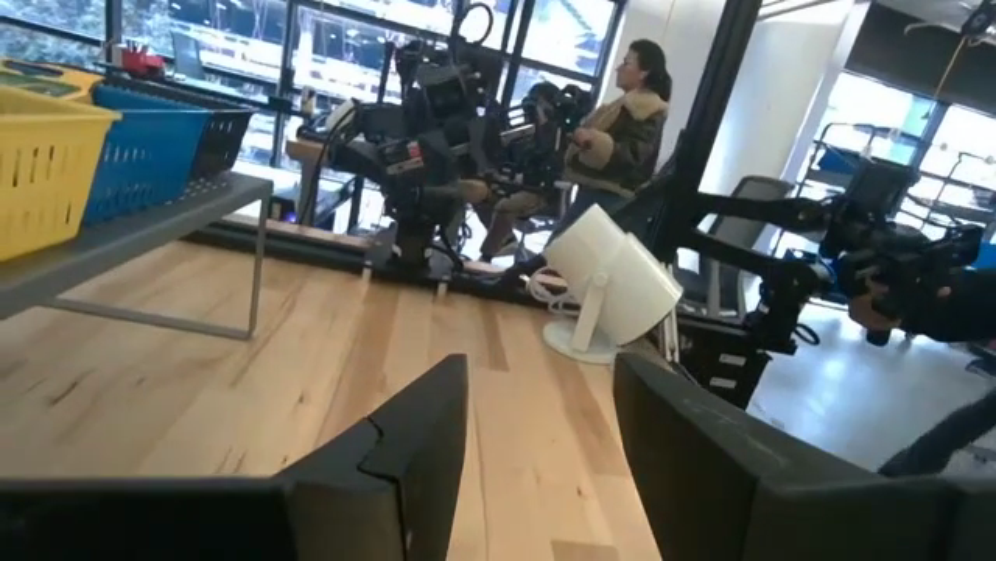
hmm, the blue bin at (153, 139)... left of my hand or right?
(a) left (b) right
(a)
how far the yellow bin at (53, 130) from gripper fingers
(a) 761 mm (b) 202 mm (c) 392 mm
(b)
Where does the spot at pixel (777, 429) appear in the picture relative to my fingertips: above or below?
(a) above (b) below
(b)
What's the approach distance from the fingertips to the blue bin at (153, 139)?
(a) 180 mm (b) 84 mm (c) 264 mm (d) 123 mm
(a)
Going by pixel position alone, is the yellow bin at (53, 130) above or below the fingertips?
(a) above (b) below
(a)
